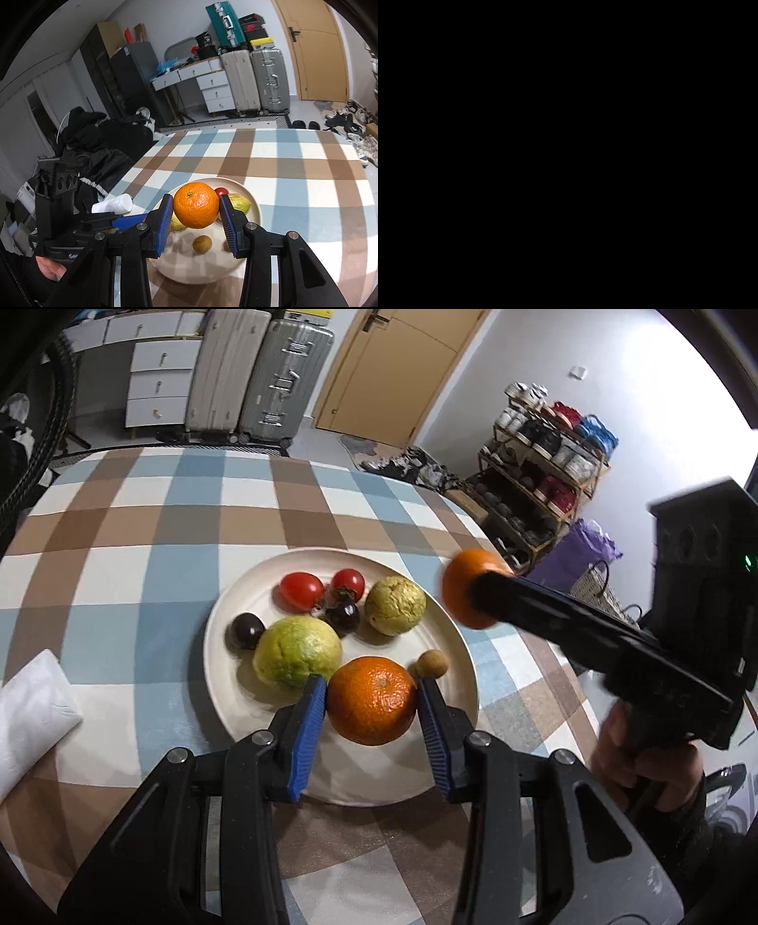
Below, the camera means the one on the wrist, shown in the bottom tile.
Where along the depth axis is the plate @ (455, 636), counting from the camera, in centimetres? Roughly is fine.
Approximately 27 centimetres

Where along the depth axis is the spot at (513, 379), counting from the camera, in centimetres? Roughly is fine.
Approximately 159 centimetres

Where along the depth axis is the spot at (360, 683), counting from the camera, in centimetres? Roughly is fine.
Approximately 13 centimetres

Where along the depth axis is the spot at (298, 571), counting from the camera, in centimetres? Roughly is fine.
Approximately 26 centimetres

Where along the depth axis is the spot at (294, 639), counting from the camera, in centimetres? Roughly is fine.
Approximately 17 centimetres

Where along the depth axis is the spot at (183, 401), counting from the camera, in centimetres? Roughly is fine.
Approximately 107 centimetres

